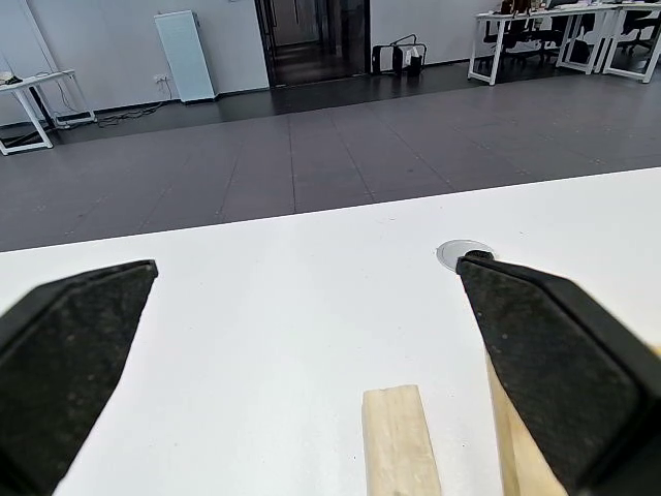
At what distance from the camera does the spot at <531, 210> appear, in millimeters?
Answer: 421
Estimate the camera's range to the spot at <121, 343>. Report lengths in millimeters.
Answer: 82
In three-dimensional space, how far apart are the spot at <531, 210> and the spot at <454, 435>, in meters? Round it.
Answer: 0.34
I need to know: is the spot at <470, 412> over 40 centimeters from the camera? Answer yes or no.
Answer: no
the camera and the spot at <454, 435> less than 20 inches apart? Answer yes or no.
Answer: yes
